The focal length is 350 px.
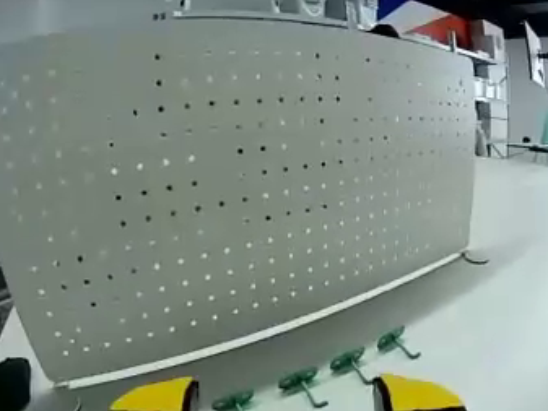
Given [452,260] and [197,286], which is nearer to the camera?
[197,286]

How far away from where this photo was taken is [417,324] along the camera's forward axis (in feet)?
1.317

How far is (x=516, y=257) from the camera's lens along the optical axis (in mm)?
541

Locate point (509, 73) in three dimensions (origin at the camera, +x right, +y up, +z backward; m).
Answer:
(3.660, 2.114, -4.173)

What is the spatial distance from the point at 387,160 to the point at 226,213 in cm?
23.3

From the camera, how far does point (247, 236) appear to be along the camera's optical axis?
1.229 feet

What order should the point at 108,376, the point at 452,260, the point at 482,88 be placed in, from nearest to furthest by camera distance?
1. the point at 108,376
2. the point at 452,260
3. the point at 482,88

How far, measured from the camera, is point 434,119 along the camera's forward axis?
0.479 m

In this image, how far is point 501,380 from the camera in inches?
10.60

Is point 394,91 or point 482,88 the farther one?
point 482,88

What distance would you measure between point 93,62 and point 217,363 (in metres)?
0.346

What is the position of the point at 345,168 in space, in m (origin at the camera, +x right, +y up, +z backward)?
(0.088, 0.046, -0.416)

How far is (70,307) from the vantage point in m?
0.298

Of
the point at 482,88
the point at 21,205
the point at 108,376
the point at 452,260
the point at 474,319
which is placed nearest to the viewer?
the point at 21,205

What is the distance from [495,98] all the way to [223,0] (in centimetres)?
329.4

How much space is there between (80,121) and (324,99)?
0.264 metres

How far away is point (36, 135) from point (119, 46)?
0.113m

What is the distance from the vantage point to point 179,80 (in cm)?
30.9

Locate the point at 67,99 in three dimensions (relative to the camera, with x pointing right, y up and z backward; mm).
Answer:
(-189, 99, -265)

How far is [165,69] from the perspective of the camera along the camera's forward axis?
0.300 m

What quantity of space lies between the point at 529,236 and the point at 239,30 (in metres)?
0.733

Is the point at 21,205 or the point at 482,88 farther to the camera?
the point at 482,88

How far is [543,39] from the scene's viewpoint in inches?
149.15
